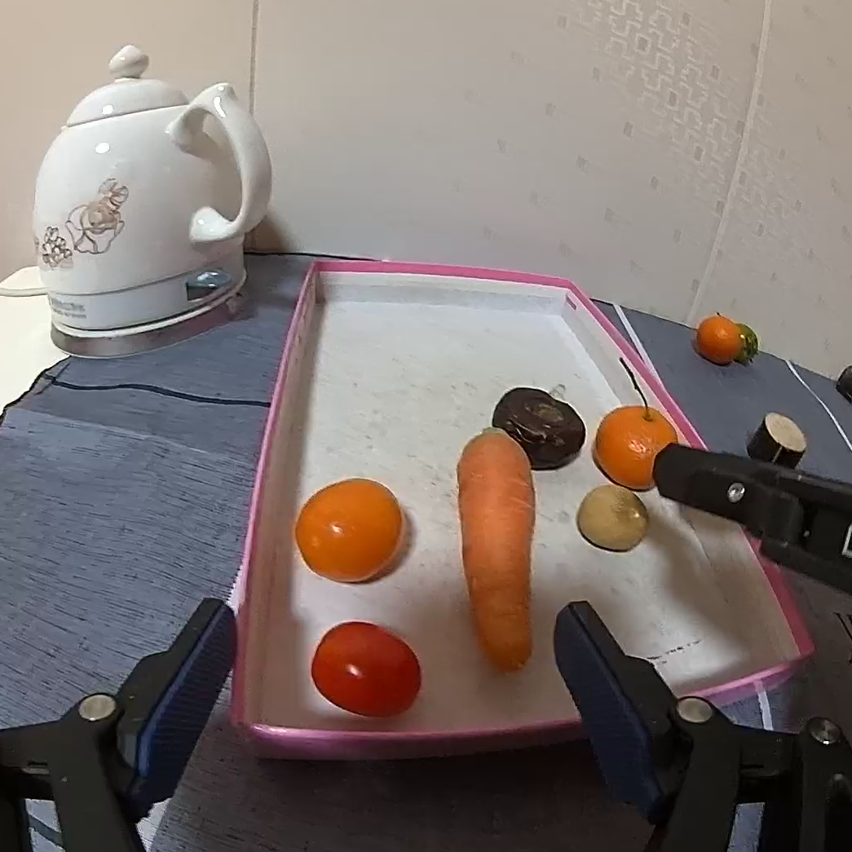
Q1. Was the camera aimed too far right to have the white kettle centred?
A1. yes

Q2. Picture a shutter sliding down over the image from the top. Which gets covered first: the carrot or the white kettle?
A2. the white kettle

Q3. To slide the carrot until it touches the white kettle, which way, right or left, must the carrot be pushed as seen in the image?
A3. left

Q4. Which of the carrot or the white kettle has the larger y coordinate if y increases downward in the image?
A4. the carrot

